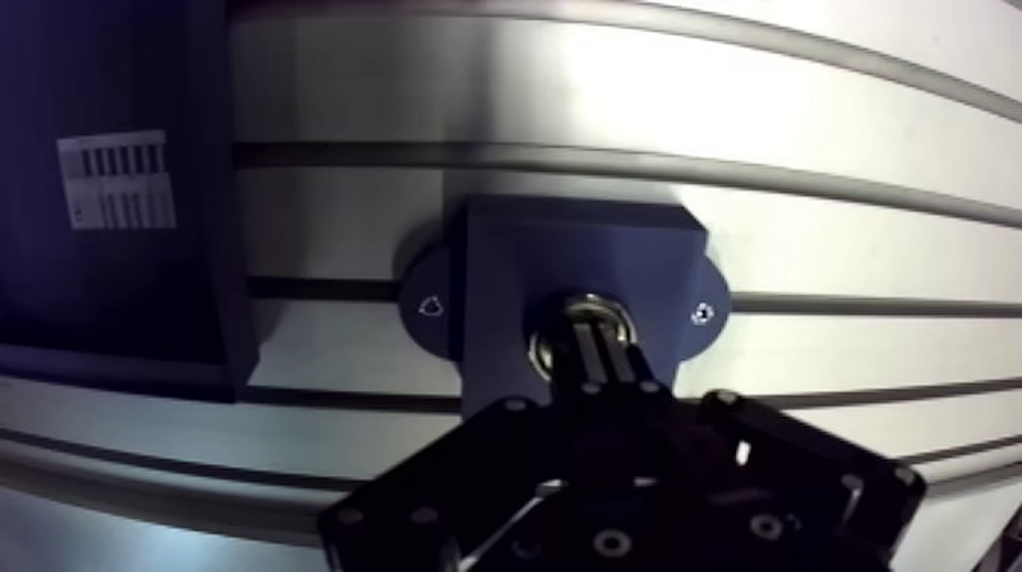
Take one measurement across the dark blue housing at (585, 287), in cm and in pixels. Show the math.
True size ≈ 11.2 cm
Edges: (401, 317), (715, 266)
Size in the image = √((715 - 401)² + (317 - 266)²) = 318 px
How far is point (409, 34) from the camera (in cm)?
16.5
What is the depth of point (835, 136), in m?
0.180
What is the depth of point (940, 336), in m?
0.223
